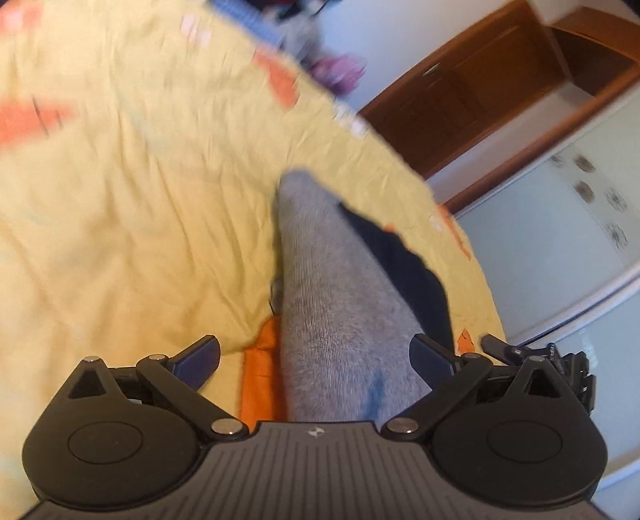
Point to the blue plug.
No blue plug in view, so I can't say.

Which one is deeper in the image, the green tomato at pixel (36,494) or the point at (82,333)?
No green tomato in view, so I can't say.

what depth is the point at (313,60) at
Looking through the camera, the point at (313,60) is about 154.8 centimeters away.

What's the depth of the point at (266,87) in this frame?
Relative to the camera, the point at (266,87) sits at a depth of 34.7 centimeters.

Is a yellow bedsheet visible? Return a boolean.
true

